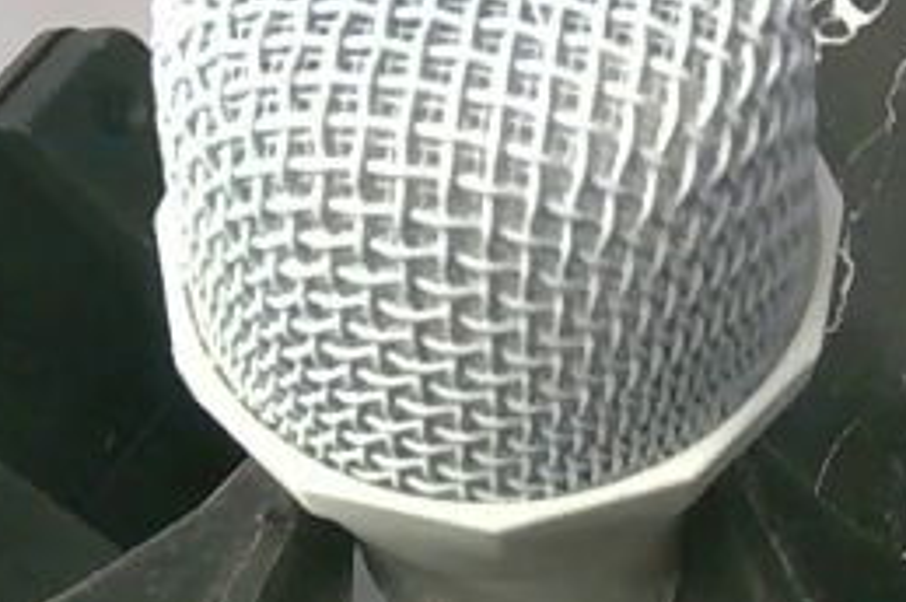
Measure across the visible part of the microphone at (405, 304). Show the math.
True span ≈ 4.6 cm
Edge pixels: (170, 310), (828, 296)
Span in the image = √((828 − 170)² + (310 − 296)²) = 658 px
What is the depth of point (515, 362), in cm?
8.2
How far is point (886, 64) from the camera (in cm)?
41.1
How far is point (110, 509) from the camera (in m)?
0.203
